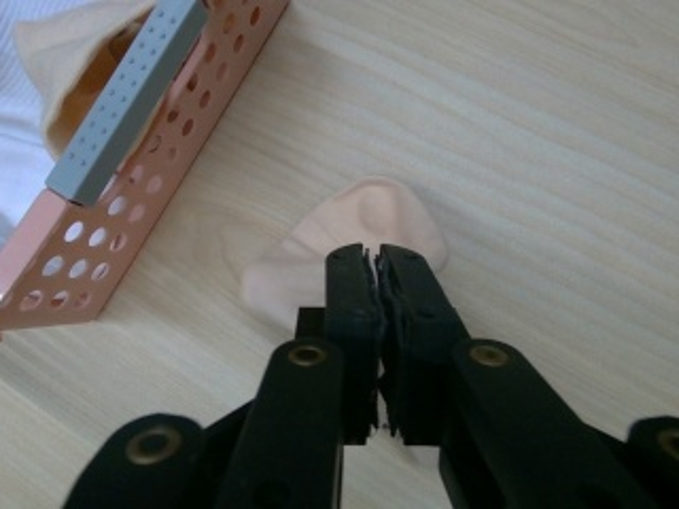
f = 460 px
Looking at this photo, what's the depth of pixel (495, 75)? about 21.7 centimeters
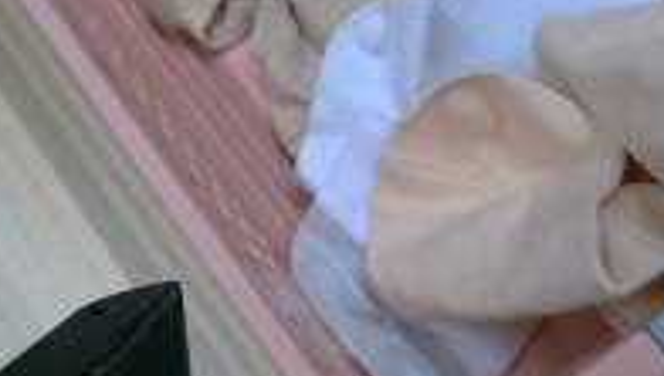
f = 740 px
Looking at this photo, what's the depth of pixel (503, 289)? about 19.1 centimeters
